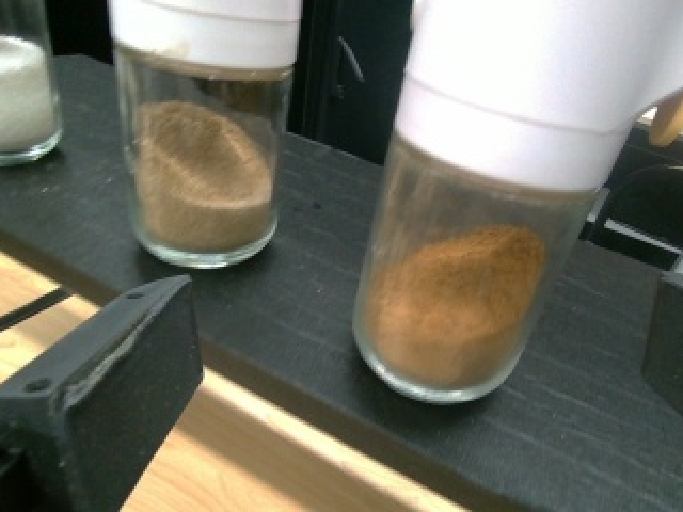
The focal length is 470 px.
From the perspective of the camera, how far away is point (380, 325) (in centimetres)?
13.7

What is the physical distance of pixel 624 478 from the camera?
0.125 metres

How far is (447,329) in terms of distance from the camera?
0.125m

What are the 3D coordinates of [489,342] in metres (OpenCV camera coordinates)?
(0.042, 0.024, 0.127)

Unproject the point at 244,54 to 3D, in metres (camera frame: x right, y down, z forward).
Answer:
(-0.028, -0.059, 0.138)

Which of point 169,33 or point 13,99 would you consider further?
point 13,99

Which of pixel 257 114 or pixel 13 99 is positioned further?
pixel 13 99

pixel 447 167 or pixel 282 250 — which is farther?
pixel 282 250

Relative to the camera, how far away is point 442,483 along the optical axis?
0.121 meters

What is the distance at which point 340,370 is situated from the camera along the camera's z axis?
142 millimetres

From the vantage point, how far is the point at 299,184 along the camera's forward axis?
0.806 feet

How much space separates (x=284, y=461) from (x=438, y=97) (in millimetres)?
285

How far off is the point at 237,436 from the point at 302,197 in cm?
19.1

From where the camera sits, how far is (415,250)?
0.123m

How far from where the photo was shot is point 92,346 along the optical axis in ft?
0.217

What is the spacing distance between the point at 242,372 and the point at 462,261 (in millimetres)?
73

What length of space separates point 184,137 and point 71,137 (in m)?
0.133
